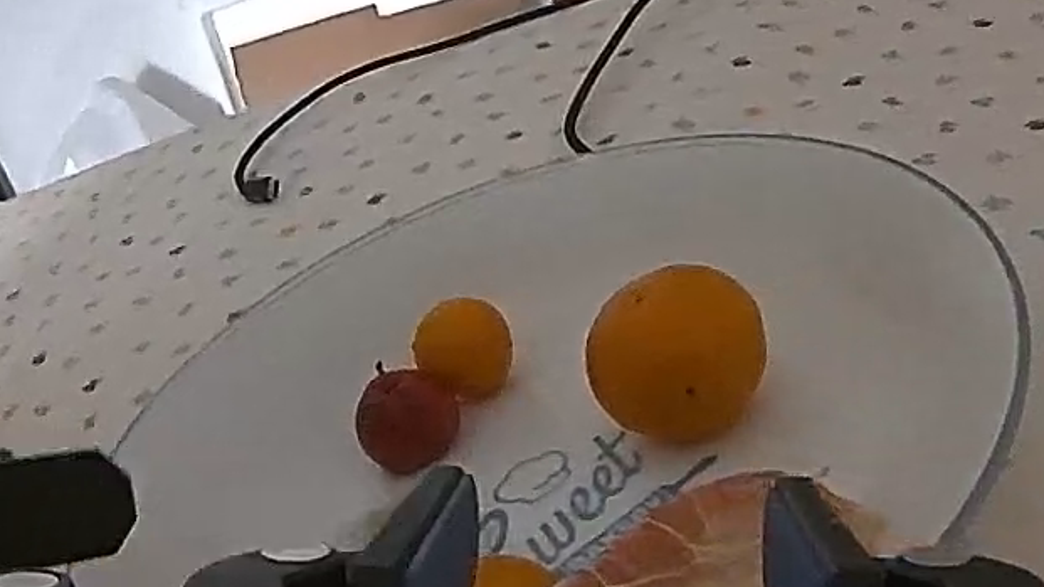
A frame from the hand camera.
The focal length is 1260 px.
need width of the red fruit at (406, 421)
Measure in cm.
2.5 cm
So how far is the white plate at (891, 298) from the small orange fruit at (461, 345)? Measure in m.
0.107 m
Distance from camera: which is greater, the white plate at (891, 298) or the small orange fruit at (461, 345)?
The small orange fruit
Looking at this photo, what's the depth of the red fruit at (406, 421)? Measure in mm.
295 mm
